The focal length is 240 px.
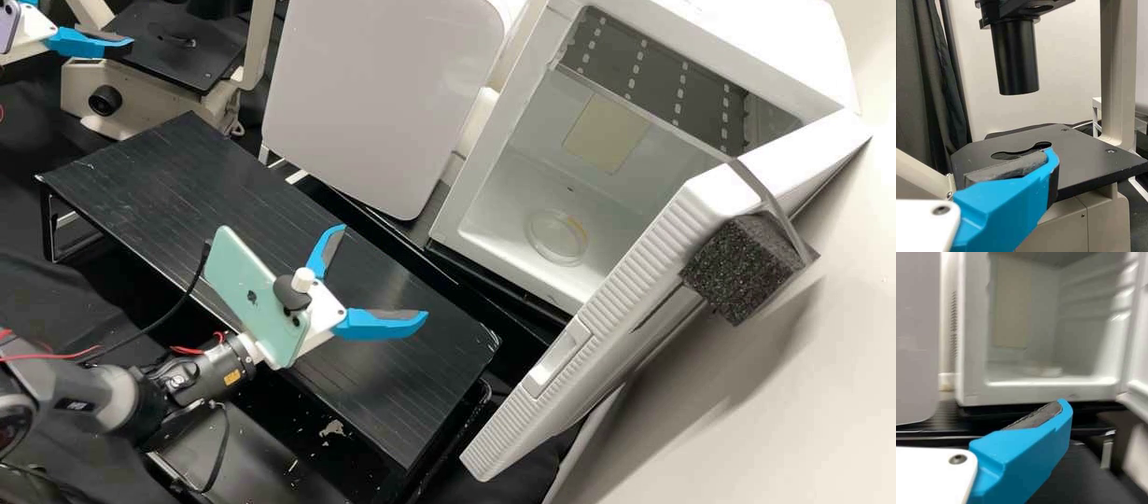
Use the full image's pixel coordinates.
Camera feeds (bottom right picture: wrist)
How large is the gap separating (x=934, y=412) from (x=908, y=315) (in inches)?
5.94

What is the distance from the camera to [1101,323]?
0.476m

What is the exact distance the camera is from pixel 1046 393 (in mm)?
392

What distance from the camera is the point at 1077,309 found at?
553 mm

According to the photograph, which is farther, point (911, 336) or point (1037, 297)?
point (1037, 297)

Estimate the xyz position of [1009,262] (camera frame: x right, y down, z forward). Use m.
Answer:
(-0.031, -0.277, 0.574)

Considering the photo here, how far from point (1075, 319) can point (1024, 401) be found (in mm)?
281

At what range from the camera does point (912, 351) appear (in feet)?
1.106

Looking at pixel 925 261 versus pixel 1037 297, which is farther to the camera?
pixel 1037 297

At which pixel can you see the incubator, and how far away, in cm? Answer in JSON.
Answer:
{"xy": [1039, 390], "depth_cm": 38.7}

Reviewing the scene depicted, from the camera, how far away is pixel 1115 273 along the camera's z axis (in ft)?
1.429

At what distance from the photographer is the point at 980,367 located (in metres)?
0.346

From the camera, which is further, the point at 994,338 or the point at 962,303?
the point at 994,338

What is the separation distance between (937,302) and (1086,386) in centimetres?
27.4

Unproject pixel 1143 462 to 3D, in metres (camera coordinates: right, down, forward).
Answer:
(0.229, 0.160, 0.440)

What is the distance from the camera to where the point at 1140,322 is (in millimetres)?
381

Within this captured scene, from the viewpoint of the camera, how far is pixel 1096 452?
1.346 feet

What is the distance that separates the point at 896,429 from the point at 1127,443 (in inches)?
17.27
